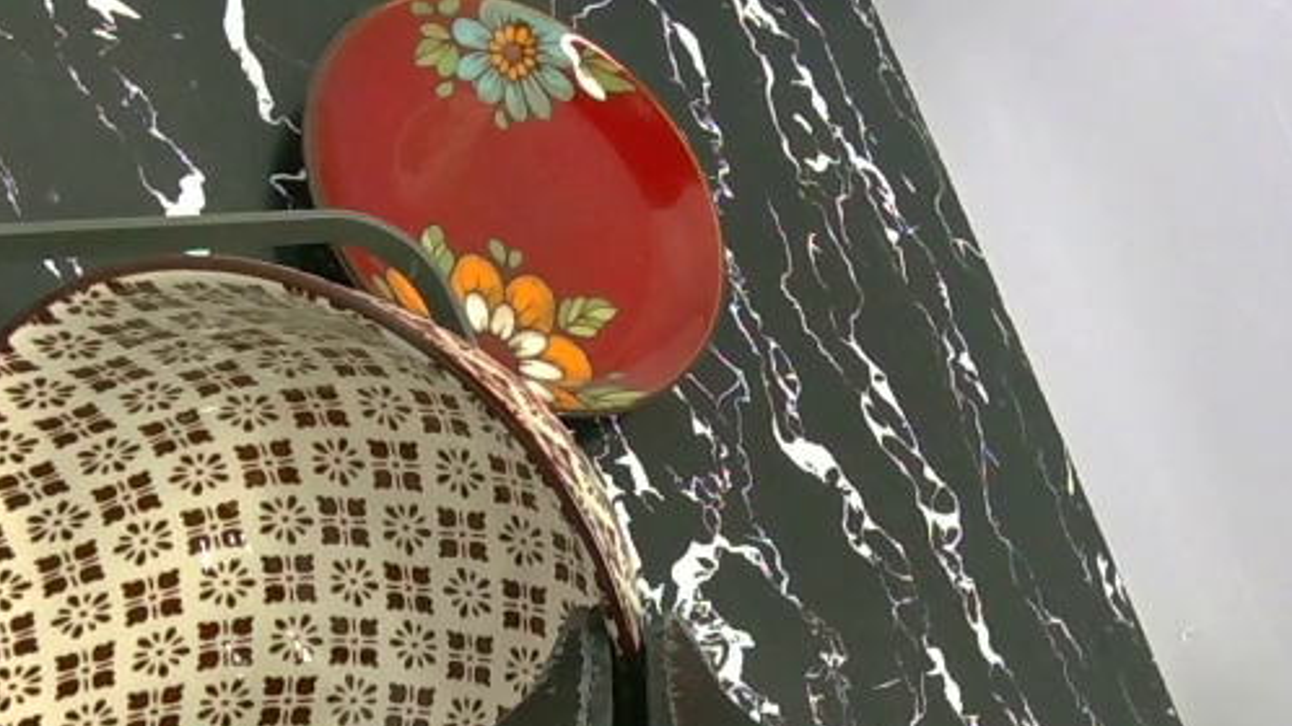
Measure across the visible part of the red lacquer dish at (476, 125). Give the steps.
True size ≈ 15.7 cm
Opposite edges: (350, 27), (707, 344)
Size in pixels = √((707 − 350)² + (344 − 27)²) = 477 px
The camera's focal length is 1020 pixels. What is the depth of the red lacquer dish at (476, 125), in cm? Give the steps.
Depth = focal length × true size / size in pixels = 1020 × 15.7 / 477 = 33.6 cm
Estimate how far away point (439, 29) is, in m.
0.348
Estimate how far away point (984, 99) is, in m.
0.549
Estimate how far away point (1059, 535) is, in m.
0.492
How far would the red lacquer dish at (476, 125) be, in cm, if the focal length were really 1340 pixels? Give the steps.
Depth = focal length × true size / size in pixels = 1340 × 15.7 / 477 = 44.1 cm
